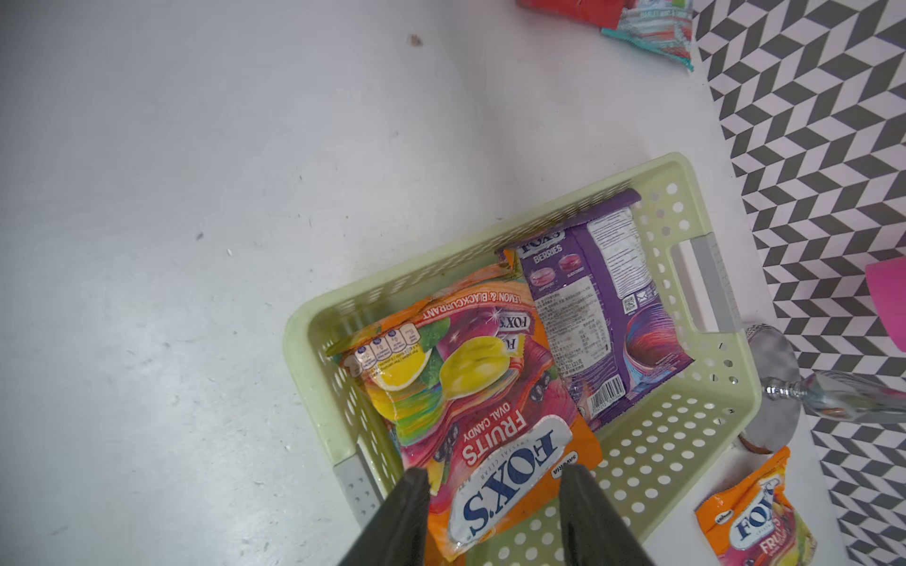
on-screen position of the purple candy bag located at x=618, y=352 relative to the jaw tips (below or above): Above.
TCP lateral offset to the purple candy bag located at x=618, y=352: 103 mm to the right.
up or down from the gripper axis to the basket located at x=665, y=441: Down.
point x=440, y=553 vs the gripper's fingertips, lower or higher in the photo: Lower.
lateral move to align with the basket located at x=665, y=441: 146 mm to the right.
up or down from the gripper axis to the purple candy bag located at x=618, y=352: Down.
